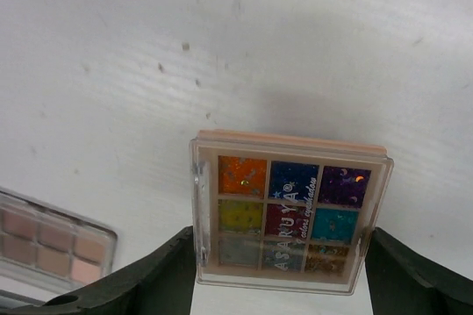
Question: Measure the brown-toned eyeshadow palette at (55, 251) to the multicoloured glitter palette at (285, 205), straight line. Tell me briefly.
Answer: roughly 154 mm

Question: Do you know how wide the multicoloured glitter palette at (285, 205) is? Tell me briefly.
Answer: 75 mm or so.

